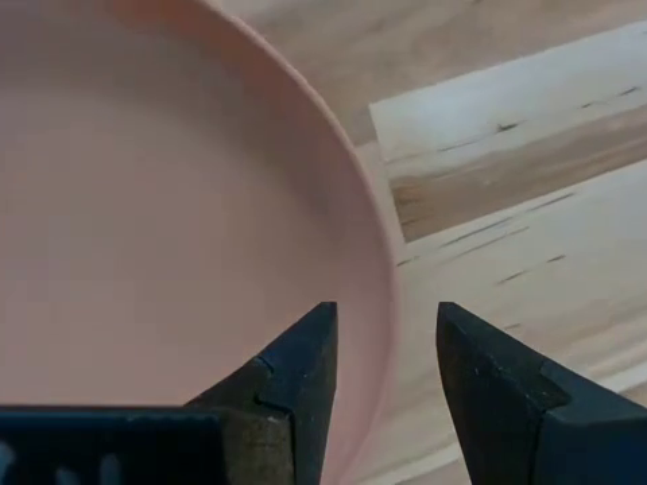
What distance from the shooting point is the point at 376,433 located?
153 millimetres

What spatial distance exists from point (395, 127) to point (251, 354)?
3.28 inches

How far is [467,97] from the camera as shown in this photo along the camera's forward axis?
129mm

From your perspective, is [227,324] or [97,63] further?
[227,324]

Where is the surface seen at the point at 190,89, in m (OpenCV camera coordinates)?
(-0.035, -0.041, 0.119)

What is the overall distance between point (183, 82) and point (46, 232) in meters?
0.056

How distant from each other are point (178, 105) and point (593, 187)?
0.436 ft

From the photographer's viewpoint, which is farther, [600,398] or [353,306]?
[353,306]

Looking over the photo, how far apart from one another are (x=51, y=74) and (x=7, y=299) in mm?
63

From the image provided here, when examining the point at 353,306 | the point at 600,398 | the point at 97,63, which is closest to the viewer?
the point at 600,398

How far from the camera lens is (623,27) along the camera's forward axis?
129mm

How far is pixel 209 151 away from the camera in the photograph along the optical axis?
12.4cm

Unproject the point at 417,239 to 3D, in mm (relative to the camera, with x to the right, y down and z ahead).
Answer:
(30, -1, 138)

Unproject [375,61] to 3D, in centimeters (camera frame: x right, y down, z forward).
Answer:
(1.5, -5.1, 12.3)

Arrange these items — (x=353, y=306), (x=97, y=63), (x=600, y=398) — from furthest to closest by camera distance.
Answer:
(x=353, y=306)
(x=97, y=63)
(x=600, y=398)

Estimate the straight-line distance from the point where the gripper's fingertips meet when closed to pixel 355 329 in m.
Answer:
0.031

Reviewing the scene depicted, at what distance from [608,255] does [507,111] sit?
66mm

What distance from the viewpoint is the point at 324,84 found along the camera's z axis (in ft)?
0.404

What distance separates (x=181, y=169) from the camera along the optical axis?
0.407 feet

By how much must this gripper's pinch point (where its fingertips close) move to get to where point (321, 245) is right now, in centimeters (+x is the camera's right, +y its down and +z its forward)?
(-1.8, -1.9, 2.3)

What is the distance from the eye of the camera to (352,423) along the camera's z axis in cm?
14.4

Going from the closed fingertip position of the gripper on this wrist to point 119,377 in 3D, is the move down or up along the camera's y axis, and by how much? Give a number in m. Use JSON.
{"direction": "down", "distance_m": 0.021}

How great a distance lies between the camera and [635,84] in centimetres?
13.4

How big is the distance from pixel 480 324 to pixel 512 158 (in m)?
0.069

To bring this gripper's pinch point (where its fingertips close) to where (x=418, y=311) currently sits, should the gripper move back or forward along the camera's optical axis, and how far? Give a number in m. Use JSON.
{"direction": "forward", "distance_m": 0.036}

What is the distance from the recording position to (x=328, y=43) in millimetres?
121
